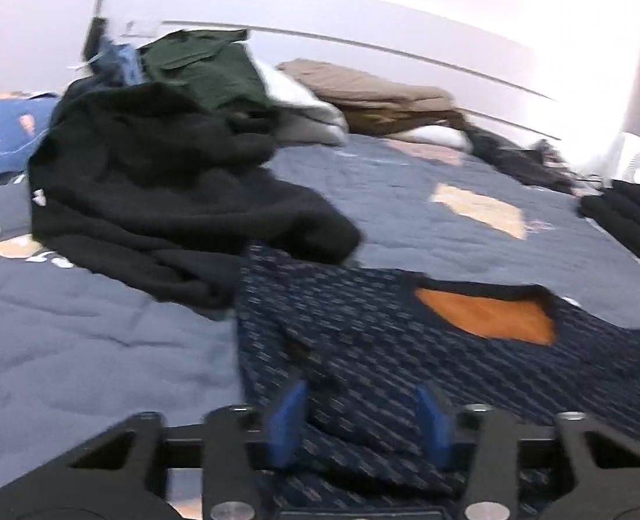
How much farther pixel (x=494, y=274) is than the navy sweater located at (x=349, y=330) from the camera: 19.0 cm.
How much farther pixel (x=588, y=179) is than the grey quilt located at (x=29, y=341) from the camera: 133.0 cm.
How much farther pixel (x=601, y=6) is than the green garment located at (x=204, y=68) from the camera: 66.3 cm.
How much farther pixel (x=596, y=163) is than pixel (x=114, y=445) from the camera: 155.8 cm.
The camera sees pixel (x=316, y=419) at a depth of 21.5 cm.
